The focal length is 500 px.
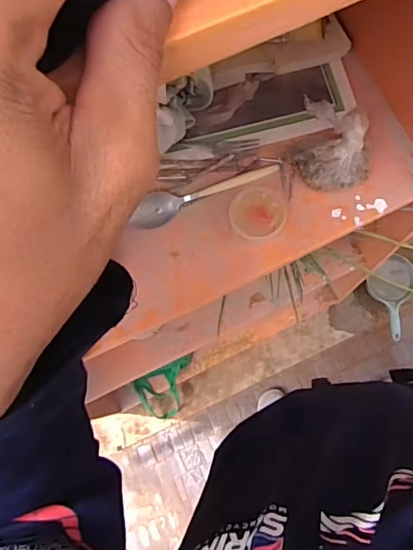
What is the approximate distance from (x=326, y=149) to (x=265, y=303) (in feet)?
1.615

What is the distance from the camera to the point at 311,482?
31.4 centimetres

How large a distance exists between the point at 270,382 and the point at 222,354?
0.560ft

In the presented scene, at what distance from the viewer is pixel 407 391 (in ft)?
1.367

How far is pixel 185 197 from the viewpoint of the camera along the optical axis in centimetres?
58.4

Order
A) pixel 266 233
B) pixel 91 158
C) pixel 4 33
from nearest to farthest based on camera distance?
pixel 4 33, pixel 91 158, pixel 266 233

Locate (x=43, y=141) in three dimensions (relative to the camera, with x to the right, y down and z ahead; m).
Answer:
(-0.036, -0.030, 0.113)

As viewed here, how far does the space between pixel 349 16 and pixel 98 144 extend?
1.848ft

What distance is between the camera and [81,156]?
0.405ft

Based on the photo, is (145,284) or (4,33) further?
(145,284)

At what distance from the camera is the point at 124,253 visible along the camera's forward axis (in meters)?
0.562

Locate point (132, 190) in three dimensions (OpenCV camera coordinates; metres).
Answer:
(-0.019, -0.022, 0.132)

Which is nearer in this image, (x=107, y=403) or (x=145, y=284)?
(x=145, y=284)

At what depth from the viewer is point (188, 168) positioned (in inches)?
23.14

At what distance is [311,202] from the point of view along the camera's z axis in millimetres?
566

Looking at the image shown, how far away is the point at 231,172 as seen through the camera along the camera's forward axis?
581 mm

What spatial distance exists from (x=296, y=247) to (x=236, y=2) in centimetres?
42.9

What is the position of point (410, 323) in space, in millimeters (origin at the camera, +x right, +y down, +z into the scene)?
(591, 137, 1397)

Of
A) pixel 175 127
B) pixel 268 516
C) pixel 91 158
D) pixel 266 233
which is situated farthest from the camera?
pixel 266 233

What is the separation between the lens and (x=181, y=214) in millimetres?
575

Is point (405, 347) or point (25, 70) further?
point (405, 347)

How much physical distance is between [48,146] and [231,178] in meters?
0.481

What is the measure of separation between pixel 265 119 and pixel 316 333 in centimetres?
97.0
